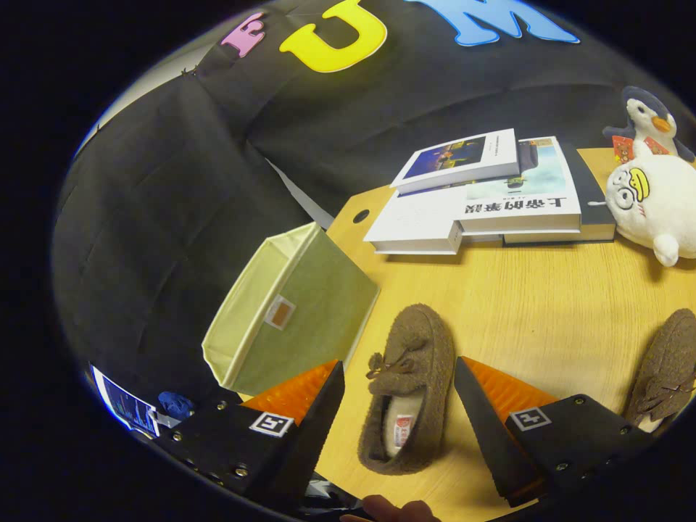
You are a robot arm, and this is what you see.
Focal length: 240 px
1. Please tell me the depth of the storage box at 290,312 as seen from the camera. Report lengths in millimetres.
I'd say 284 millimetres.
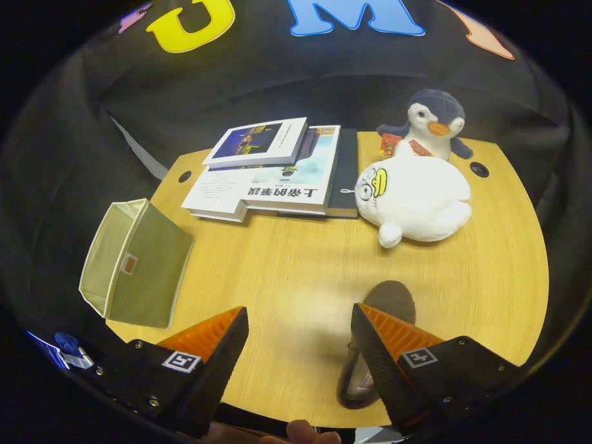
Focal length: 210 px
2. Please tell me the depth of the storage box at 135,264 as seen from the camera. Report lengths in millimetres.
I'd say 299 millimetres.
